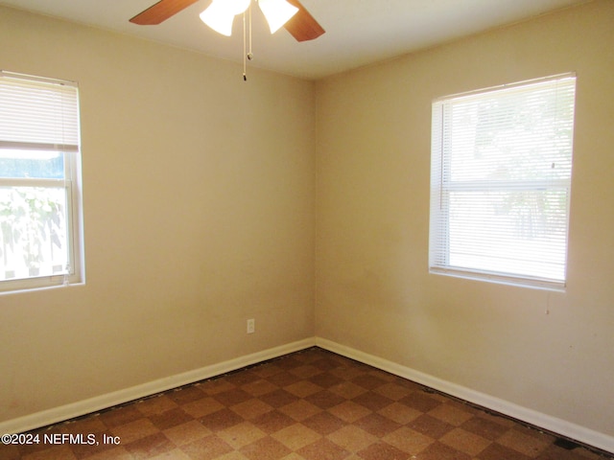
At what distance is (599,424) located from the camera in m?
2.40

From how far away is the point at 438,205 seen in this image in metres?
3.14

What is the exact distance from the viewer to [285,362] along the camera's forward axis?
3678mm

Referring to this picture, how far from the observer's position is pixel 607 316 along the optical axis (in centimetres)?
236

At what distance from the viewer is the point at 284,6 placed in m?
1.65

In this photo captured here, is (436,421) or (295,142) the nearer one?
(436,421)

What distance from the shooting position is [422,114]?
3137 mm

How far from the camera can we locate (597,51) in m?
2.34

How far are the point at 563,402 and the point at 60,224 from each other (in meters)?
3.27

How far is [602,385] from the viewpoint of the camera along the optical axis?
7.84 ft

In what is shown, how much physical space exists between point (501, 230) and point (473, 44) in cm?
125

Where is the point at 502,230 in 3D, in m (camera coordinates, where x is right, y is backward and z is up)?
(1.29, -2.82, 0.00)

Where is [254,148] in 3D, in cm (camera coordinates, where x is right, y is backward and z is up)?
(-44, -356, 69)

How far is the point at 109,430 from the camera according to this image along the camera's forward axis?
2.58 metres

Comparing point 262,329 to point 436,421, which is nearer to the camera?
point 436,421

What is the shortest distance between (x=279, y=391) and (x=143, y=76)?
8.00ft

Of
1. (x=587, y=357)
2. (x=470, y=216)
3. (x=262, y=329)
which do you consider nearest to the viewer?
(x=587, y=357)

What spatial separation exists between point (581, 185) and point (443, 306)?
1.20 metres

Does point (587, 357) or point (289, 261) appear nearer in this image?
point (587, 357)

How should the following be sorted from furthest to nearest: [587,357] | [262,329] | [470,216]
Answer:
[262,329]
[470,216]
[587,357]

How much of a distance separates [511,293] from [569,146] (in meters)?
0.95

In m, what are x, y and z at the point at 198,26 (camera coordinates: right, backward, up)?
(-0.69, -2.70, 1.29)

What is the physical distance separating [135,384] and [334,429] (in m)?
1.42
